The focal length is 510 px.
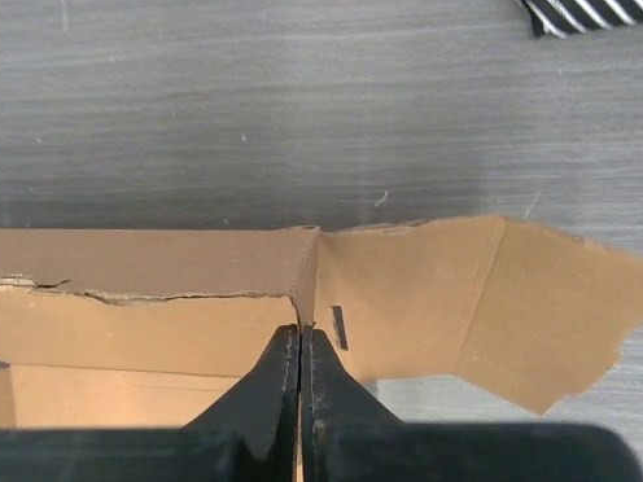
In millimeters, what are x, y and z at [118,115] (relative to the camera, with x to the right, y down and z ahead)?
(-143, -88, 359)

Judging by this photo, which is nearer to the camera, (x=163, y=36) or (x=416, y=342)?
(x=416, y=342)

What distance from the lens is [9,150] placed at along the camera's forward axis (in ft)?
1.21

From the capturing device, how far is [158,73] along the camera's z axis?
355 millimetres

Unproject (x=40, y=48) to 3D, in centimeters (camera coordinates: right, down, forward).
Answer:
(-20.2, -13.8, 36.6)

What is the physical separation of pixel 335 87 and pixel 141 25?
0.14m

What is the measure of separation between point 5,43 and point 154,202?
163 mm

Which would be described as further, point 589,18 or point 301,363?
point 589,18

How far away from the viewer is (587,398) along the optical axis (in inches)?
12.74

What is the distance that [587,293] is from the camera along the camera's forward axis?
223 millimetres

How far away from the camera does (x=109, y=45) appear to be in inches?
14.16

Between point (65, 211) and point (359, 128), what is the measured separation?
0.717ft

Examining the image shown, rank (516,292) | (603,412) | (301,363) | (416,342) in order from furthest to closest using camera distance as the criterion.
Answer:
1. (603,412)
2. (416,342)
3. (516,292)
4. (301,363)

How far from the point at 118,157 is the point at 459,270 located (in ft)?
0.82

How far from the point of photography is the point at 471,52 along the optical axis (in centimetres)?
33.1

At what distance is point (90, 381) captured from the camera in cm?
36.3

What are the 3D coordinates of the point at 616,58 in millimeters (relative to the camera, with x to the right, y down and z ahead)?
(180, -111, 321)

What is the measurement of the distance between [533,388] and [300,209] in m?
0.18

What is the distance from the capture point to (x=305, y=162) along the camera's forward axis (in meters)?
0.34

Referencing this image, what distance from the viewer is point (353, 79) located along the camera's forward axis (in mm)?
340

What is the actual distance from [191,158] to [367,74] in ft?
0.43

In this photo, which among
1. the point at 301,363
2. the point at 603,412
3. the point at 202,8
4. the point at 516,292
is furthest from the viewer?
the point at 202,8
